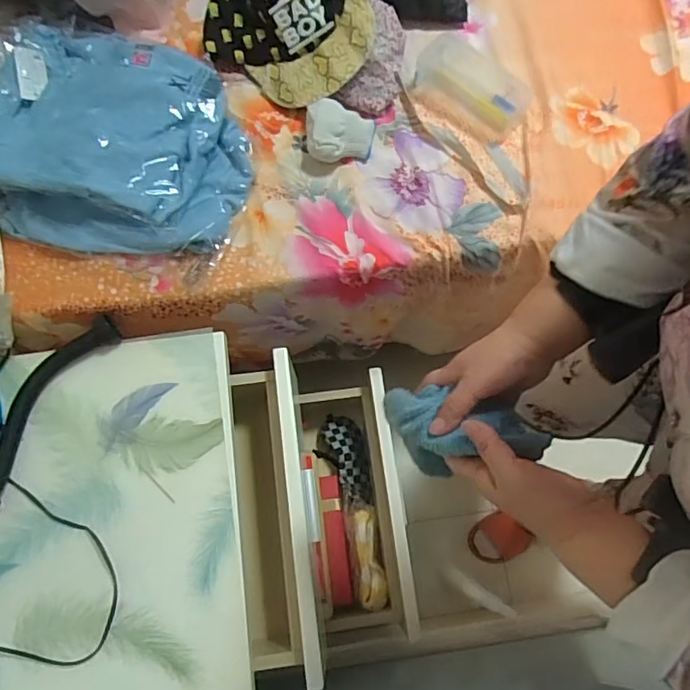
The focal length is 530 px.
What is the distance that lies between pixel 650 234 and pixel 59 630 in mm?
751

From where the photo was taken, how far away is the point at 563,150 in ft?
2.659

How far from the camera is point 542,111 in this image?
0.826 meters

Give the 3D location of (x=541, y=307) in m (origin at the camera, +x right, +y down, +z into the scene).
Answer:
(0.151, -0.028, 0.407)

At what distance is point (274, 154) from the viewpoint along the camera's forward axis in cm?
79.5

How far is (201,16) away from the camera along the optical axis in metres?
0.871

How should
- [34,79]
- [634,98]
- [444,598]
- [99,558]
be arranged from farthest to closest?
1. [444,598]
2. [634,98]
3. [34,79]
4. [99,558]

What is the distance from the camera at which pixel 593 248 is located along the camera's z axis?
1.248ft

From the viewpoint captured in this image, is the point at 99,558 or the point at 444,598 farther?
the point at 444,598

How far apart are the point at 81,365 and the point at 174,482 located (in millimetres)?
211

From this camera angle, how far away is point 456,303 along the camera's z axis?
871 mm

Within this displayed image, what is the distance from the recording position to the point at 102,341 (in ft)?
2.412

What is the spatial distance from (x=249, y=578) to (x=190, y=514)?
22.0 cm

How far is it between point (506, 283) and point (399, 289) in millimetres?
169

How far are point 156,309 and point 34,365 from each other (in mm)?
184

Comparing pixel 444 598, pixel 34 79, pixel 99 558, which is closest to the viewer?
pixel 99 558

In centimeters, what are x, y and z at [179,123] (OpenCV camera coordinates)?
(-22.5, -29.9, 74.5)

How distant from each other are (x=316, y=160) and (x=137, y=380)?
16.00 inches

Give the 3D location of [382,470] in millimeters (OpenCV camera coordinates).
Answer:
(68, 233, 951)

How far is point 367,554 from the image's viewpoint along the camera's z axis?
34.89 inches

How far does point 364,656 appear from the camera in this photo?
0.897m

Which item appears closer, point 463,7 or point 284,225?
point 284,225

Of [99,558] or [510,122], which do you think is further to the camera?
[510,122]
